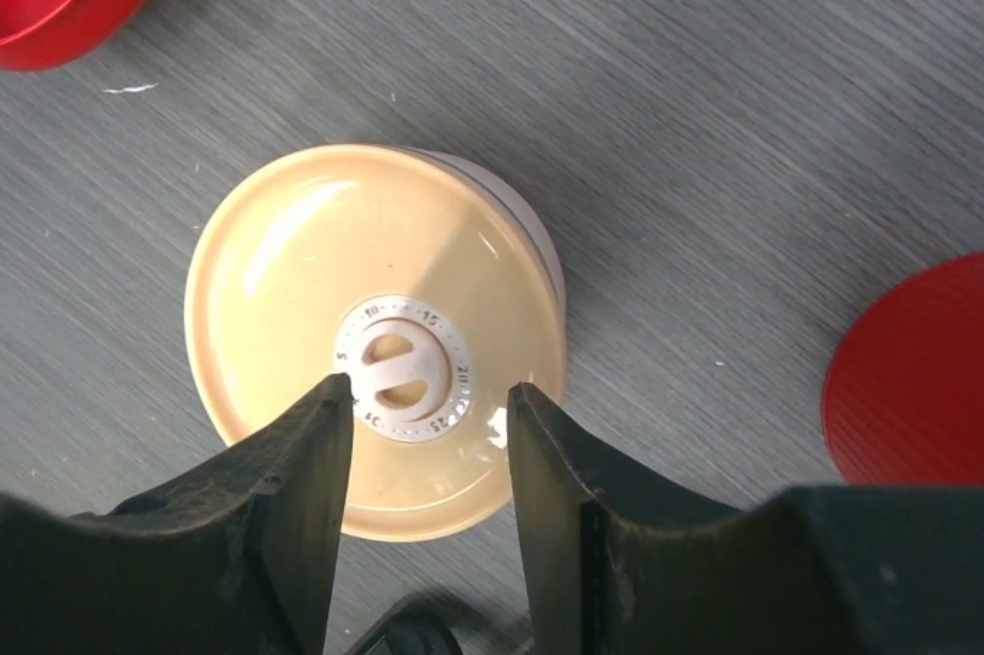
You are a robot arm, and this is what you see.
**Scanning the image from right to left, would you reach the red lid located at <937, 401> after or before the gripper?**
Before.

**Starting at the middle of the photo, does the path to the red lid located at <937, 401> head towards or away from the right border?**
Towards.

